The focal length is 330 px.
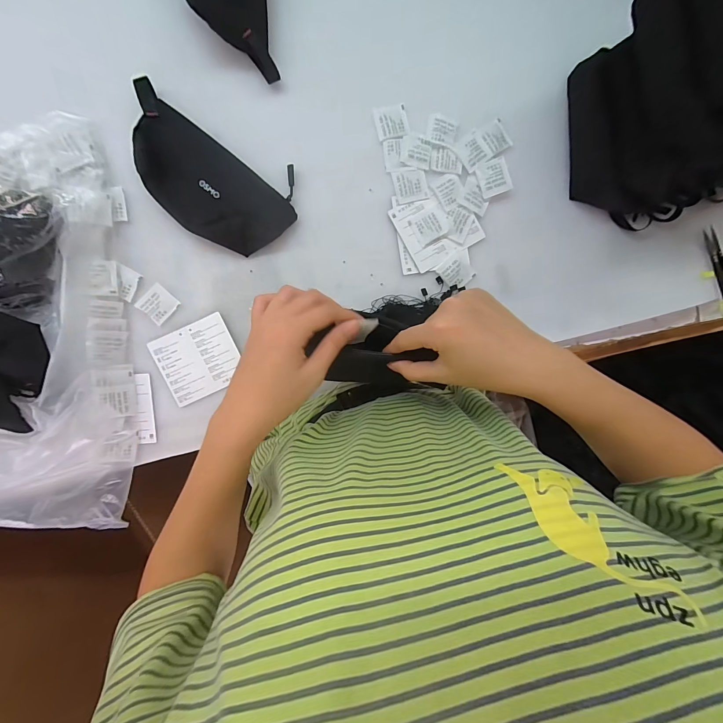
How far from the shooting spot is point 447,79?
417 mm

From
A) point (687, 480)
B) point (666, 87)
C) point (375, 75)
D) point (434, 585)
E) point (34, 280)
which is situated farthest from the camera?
point (375, 75)

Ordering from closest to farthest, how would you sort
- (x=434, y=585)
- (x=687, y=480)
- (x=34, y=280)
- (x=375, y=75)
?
(x=434, y=585) < (x=687, y=480) < (x=34, y=280) < (x=375, y=75)

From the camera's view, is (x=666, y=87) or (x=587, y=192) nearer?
(x=666, y=87)

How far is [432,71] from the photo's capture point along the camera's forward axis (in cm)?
41.5

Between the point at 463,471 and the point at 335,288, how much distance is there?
0.283 metres

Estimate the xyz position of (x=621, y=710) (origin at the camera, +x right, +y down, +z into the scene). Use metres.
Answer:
(0.103, 0.138, 0.132)

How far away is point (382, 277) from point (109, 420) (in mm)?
380

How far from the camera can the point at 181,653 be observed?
0.229 meters

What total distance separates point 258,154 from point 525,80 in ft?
1.145

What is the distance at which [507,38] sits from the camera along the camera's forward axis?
1.365 ft

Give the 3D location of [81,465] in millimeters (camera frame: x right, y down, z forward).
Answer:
(-325, 121, 387)

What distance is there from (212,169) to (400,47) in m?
0.276

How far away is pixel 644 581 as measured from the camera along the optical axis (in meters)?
0.164

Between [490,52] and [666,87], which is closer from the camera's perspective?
[666,87]

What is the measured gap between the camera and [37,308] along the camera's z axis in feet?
1.259

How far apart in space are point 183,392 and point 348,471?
0.290m

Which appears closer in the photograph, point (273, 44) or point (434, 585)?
point (434, 585)

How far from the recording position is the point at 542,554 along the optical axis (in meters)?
0.176

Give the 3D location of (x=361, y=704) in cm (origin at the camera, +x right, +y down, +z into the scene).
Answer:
(0.0, 14.6, 14.2)

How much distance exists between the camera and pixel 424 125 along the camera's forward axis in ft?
1.365

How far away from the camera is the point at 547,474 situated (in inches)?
8.47

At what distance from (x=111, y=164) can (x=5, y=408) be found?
0.973 ft
